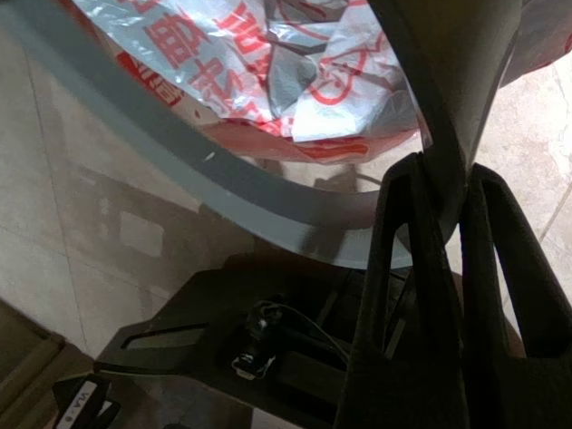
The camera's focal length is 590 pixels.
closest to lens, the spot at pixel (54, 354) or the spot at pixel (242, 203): spot at pixel (242, 203)
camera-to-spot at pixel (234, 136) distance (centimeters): 25.3
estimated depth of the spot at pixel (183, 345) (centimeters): 53.9
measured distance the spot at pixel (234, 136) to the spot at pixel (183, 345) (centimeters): 32.7
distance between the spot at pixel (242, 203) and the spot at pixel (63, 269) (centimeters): 86.0
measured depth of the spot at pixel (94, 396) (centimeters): 51.9
